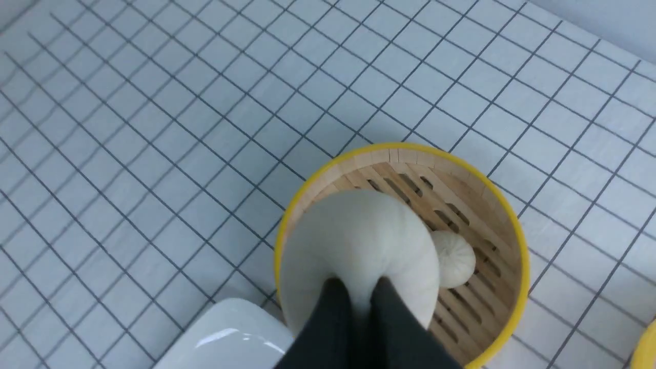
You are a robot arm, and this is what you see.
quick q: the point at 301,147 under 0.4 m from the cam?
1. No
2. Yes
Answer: 1.
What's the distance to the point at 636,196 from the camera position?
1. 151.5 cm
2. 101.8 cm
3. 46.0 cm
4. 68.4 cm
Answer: 3.
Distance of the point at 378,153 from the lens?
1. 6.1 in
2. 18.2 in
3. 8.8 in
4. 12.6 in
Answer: 2.
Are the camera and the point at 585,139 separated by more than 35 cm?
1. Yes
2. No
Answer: 1.
